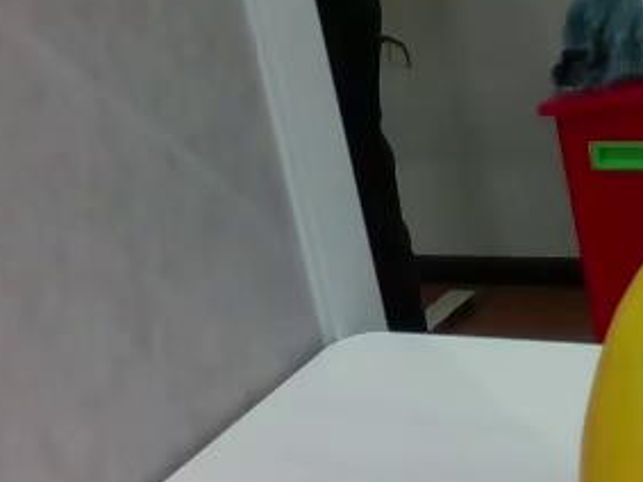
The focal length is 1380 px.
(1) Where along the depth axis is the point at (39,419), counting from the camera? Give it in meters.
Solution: 0.669
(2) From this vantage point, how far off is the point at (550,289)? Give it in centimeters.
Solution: 247.2
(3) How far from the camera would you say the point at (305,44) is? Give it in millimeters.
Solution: 826
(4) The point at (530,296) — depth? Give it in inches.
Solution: 97.5
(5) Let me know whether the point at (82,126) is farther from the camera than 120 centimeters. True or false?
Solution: false
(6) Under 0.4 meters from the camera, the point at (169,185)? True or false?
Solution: false
